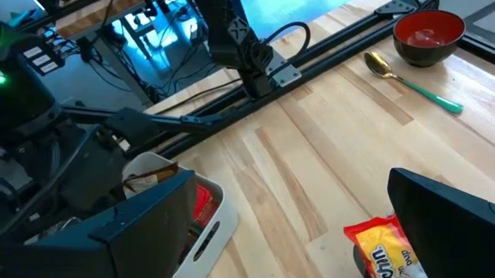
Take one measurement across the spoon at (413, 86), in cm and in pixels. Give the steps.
True size ≈ 19.5 cm
Endpoints: (364, 57), (458, 113)
Size in pixels = √((458 − 364)² + (113 − 57)²) = 109 px
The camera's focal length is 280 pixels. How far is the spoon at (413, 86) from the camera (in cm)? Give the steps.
Depth = focal length × true size / size in pixels = 280 × 19.5 / 109 = 50.1 cm
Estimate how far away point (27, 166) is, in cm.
24.5
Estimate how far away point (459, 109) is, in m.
0.45
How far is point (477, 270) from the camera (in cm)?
6.8
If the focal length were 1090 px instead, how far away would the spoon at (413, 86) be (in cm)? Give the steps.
Depth = focal length × true size / size in pixels = 1090 × 19.5 / 109 = 195.0 cm
